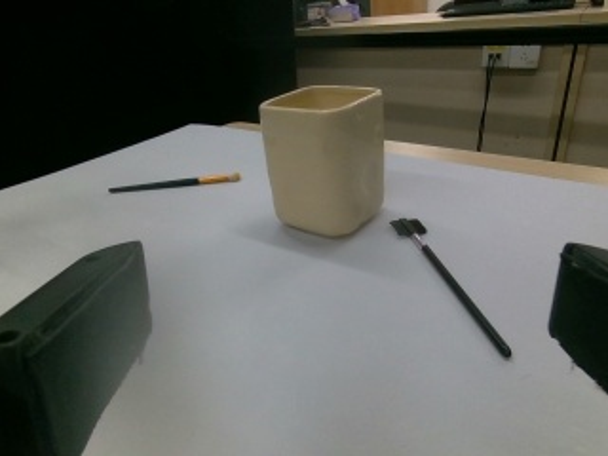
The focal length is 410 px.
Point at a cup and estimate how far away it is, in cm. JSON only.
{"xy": [323, 118], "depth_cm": 29.7}
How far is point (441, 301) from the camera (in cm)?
27.3
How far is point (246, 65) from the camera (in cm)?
140.3
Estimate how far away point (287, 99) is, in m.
0.357
